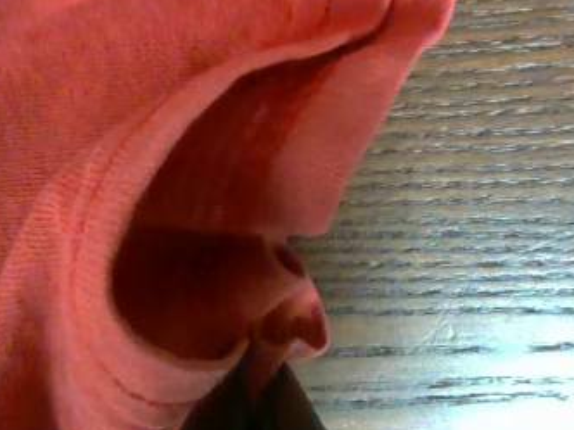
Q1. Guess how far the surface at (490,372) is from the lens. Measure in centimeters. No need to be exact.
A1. 10 cm

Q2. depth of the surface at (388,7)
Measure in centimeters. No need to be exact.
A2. 8 cm

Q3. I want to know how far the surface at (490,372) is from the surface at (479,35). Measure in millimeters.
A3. 57 mm

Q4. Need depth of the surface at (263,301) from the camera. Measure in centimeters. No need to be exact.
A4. 9 cm

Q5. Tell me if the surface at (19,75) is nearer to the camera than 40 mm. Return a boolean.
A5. False

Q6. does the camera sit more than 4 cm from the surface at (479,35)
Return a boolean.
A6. True

